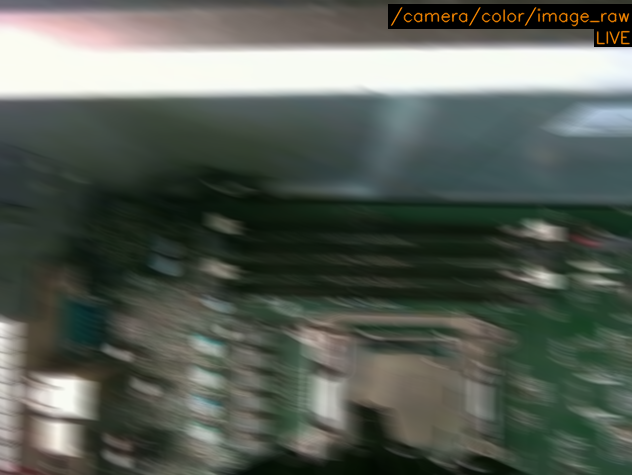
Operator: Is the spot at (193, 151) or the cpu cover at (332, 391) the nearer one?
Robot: The spot at (193, 151) sits closer.
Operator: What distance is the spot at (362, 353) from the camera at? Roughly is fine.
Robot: Depth: 179mm.
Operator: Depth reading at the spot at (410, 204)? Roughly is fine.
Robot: Its depth is about 188mm.
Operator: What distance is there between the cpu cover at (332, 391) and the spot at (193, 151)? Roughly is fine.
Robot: approx 118mm
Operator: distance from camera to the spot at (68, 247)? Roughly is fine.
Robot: Looks like 182mm.
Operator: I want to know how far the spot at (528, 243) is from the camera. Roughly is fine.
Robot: Looks like 174mm.
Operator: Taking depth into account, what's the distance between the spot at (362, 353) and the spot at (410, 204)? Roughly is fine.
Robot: approx 73mm
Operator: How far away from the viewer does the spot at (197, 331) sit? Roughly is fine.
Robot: Roughly 192mm from the viewpoint.
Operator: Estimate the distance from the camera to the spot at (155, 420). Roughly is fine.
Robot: Around 192mm.
